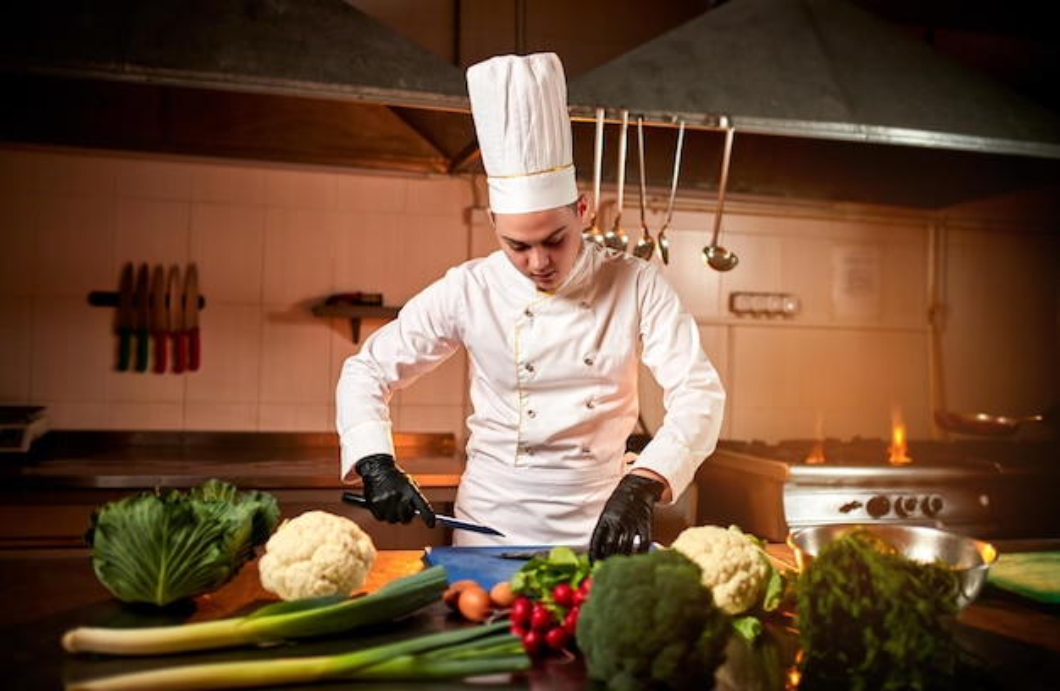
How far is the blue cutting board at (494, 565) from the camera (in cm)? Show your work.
Edges: (423, 555), (546, 552)
Real span ≈ 22.5 cm
Apparent span = √((546 − 423)² + (555 − 552)²) = 123 px
Focal length ≈ 980 px
Distance from the camera = focal length × real span ÷ apparent span = 980 × 22.5 ÷ 123 = 179.3 cm
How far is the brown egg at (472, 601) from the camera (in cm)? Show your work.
Edges: (474, 585), (474, 622)
Real span ≈ 5.7 cm
Apparent span = 622 − 585 = 37 px
Distance from the camera = focal length × real span ÷ apparent span = 980 × 5.7 ÷ 37 = 151.0 cm
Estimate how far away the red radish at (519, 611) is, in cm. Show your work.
Edges: (524, 596), (517, 625)
Real span ≈ 4.2 cm
Apparent span = √((524 − 517)² + (625 − 596)²) = 30 px
Distance from the camera = focal length × real span ÷ apparent span = 980 × 4.2 ÷ 30 = 137.2 cm
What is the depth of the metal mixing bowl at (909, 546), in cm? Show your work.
Edges: (789, 532), (986, 579)
Real span ≈ 33.8 cm
Apparent span = √((986 − 789)² + (579 − 532)²) = 203 px
Distance from the camera = focal length × real span ÷ apparent span = 980 × 33.8 ÷ 203 = 163.2 cm
